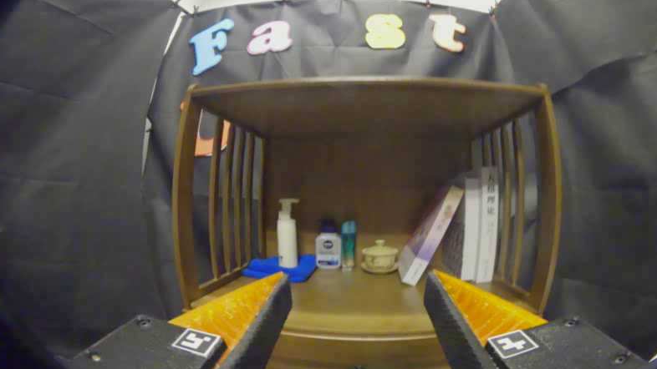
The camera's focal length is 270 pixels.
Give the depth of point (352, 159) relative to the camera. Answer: 66.1cm
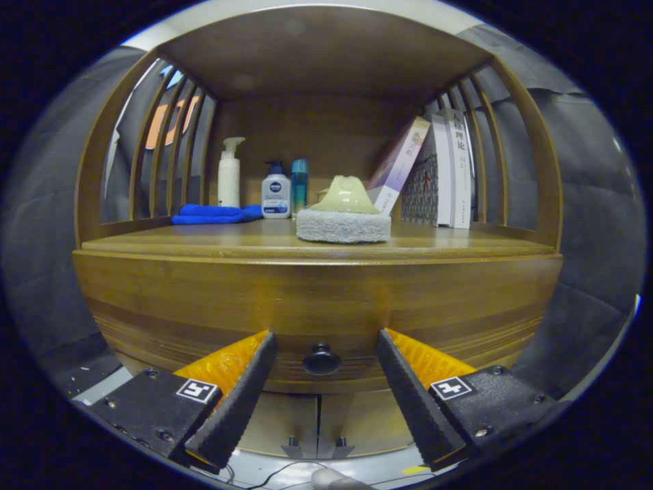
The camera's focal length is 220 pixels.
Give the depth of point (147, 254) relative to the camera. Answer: 12.5cm
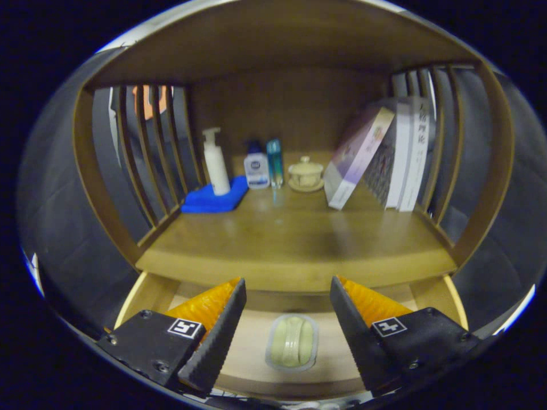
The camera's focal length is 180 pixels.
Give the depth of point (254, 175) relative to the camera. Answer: 45.3cm
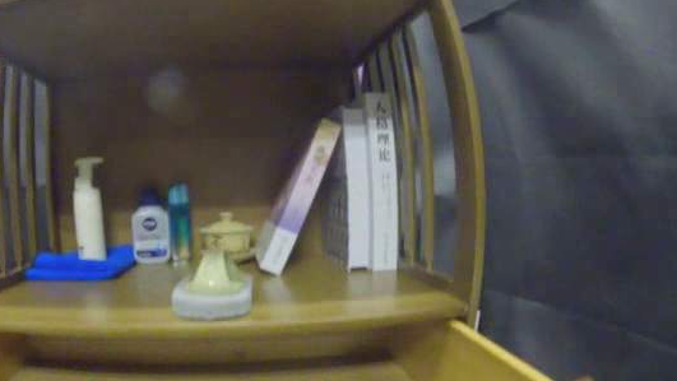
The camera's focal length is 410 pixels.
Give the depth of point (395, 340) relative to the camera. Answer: 47.7cm
